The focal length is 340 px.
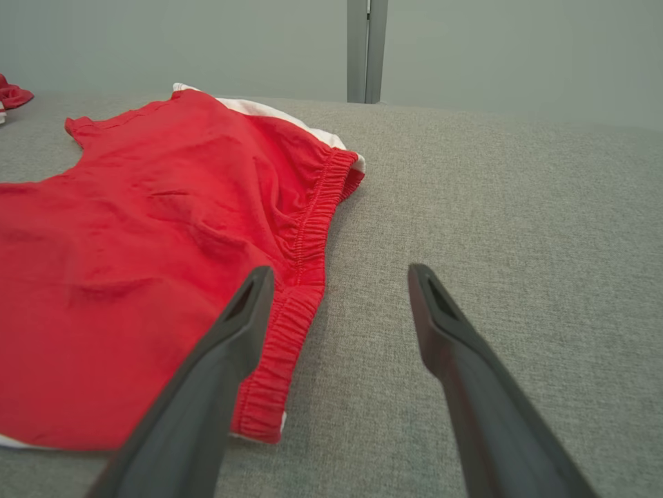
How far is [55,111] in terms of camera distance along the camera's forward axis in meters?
0.39

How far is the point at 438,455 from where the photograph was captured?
14.1 centimetres

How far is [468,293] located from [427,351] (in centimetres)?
11.5

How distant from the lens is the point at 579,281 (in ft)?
0.65

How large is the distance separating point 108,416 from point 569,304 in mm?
233

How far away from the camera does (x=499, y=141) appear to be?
1.042 feet

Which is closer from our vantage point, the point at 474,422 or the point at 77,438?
the point at 474,422

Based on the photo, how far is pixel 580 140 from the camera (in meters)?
0.33

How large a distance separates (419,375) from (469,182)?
16.5cm

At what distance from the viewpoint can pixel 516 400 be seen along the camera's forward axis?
0.215 feet

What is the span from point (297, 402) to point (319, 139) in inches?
6.80

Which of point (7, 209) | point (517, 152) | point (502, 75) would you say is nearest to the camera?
point (7, 209)

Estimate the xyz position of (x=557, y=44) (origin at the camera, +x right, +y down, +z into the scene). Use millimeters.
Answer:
(384, -346, 565)

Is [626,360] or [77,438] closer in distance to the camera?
[77,438]

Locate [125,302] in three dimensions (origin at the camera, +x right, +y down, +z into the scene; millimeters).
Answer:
(-104, 27, 170)

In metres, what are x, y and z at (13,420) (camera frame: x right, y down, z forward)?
(-0.139, 0.075, 0.142)

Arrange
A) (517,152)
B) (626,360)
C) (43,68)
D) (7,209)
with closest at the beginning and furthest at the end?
1. (626,360)
2. (7,209)
3. (517,152)
4. (43,68)

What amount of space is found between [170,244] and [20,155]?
24.1cm

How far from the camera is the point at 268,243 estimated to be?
7.12 inches

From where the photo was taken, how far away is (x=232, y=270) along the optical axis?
0.576 ft

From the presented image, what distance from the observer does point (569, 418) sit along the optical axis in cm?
14.9

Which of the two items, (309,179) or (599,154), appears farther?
(599,154)

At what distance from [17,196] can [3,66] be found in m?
0.88
